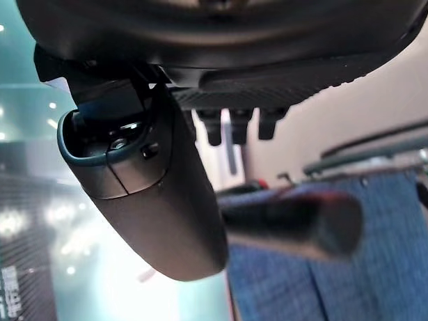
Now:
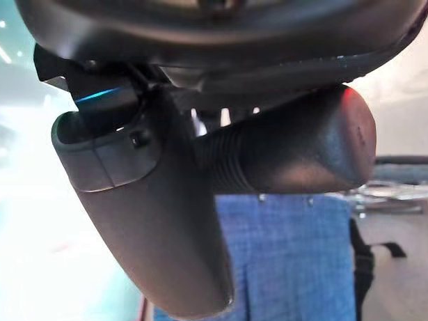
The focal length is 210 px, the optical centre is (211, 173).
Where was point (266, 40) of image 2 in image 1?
on the gripper
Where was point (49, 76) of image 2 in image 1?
on the gripper
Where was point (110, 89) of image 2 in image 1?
moved
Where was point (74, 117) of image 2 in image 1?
on the gripper
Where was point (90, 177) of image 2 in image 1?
moved
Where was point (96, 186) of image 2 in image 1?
moved
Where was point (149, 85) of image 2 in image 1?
on the gripper
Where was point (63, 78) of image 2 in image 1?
on the gripper
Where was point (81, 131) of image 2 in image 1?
on the gripper
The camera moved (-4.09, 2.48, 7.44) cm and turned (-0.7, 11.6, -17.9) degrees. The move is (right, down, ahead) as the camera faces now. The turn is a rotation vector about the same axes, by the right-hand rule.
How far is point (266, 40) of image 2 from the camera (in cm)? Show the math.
Same point in image 1: it moves with the camera, so can't triangulate
Depth by eye ~ 4.5 cm
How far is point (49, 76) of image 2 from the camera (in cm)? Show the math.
Same point in image 1: it moves with the camera, so can't triangulate
Depth by eye ~ 5.5 cm
